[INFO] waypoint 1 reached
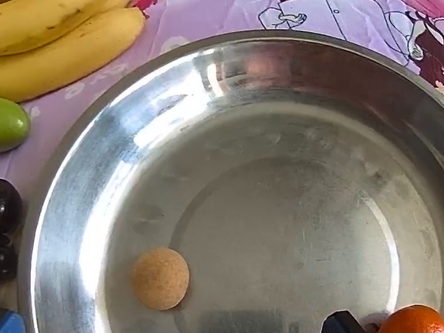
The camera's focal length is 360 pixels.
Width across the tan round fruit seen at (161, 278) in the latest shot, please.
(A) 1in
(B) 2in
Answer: A
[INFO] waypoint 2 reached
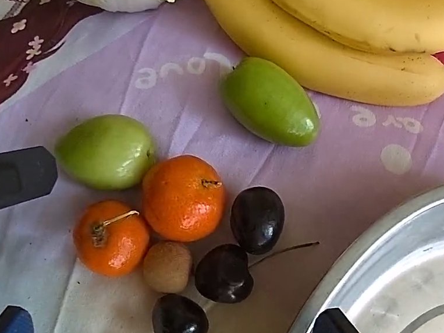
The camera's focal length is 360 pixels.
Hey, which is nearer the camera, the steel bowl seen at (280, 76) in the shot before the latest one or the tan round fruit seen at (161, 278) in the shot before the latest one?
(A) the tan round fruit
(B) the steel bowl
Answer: A
